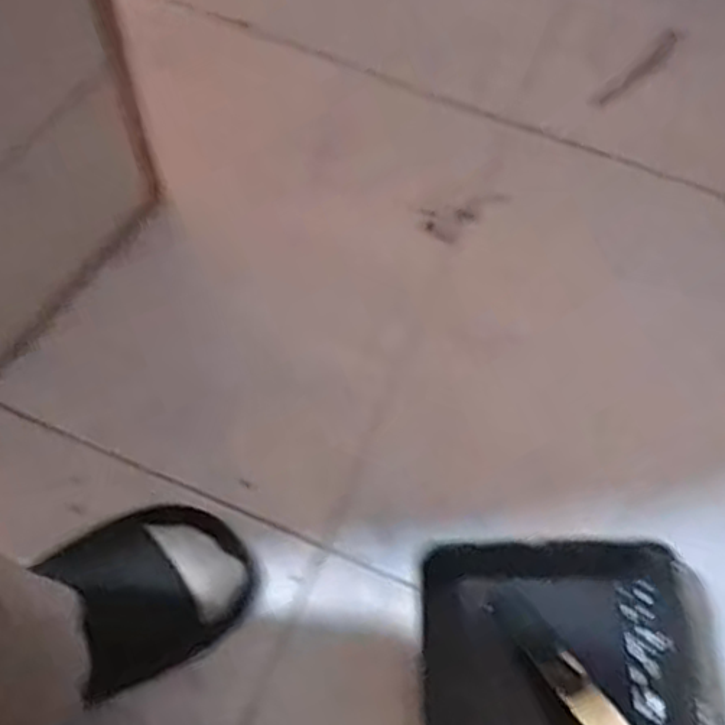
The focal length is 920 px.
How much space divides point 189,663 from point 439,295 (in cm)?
32.6

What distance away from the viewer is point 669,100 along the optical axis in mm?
810

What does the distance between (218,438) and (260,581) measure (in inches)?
4.38

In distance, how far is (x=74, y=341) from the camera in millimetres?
682

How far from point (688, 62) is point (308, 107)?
334 mm

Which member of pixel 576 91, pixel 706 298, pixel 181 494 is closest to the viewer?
pixel 181 494

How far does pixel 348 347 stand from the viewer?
694 mm

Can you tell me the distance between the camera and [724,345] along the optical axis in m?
0.706

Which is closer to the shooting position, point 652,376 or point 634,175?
point 652,376

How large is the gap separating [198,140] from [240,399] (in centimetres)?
21.0

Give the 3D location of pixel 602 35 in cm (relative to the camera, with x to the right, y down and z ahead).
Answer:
(20.7, -28.2, 82.1)

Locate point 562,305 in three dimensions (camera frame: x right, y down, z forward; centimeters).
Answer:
(15.2, -4.3, 71.4)

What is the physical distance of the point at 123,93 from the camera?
58.2cm

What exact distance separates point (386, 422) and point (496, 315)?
0.394ft

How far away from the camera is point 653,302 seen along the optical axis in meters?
0.721

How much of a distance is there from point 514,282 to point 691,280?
0.138m

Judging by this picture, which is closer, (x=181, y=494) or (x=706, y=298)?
(x=181, y=494)

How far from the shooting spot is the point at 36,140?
58.0 cm

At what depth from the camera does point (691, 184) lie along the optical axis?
0.788m

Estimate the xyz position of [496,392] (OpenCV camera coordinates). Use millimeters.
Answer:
(99, 22, 690)

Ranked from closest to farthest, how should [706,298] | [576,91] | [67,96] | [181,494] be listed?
1. [67,96]
2. [181,494]
3. [706,298]
4. [576,91]

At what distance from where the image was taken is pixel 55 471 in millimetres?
648

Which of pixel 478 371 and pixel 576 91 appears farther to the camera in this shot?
pixel 576 91
